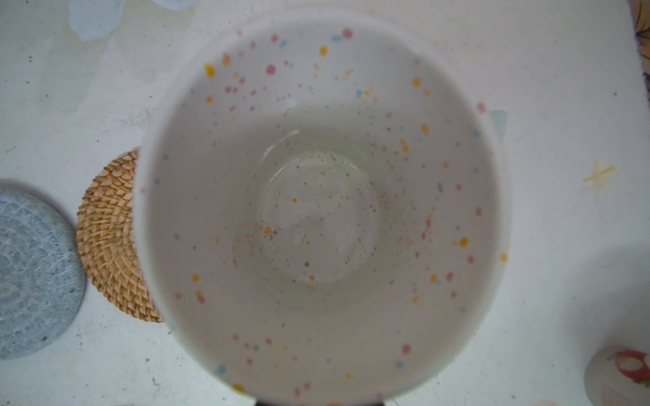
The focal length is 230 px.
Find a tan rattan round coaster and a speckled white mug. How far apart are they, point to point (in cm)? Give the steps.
Tan rattan round coaster: at (105, 216), depth ≈ 15.0 cm
Speckled white mug: at (323, 207), depth ≈ 15.0 cm
Offset across the image ≈ 14.5 cm
Depth offset = 15.0 - 15.0 = 0.0 cm
Total distance = sqrt(offset across the image^2 + depth offset^2) = sqrt(14.5^2 + 0.0^2) = 14.5 cm
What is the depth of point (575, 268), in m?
0.159
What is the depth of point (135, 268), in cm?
15.2
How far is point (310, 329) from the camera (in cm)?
8.7
